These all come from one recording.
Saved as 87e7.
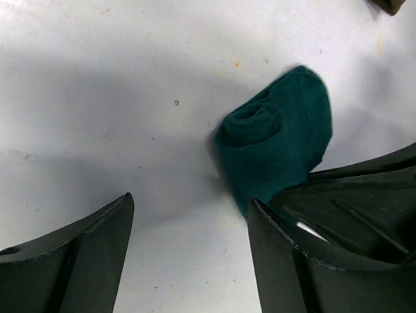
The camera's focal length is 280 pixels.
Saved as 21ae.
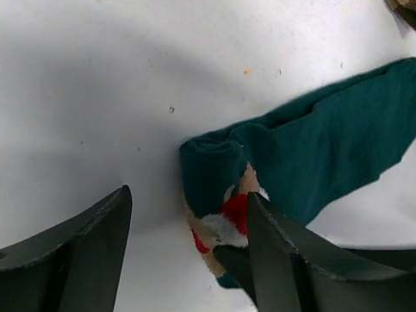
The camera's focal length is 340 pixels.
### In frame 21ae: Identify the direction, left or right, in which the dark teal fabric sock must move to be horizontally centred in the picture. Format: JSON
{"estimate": "left"}

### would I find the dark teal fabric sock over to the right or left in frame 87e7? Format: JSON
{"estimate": "right"}

